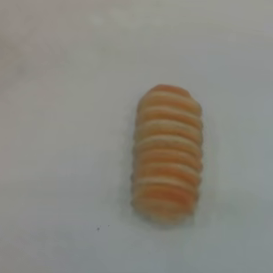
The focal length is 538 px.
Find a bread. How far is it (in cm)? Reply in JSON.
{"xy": [167, 154], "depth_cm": 46.8}
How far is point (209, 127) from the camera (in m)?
0.54
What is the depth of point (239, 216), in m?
0.49
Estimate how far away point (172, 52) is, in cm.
59.0
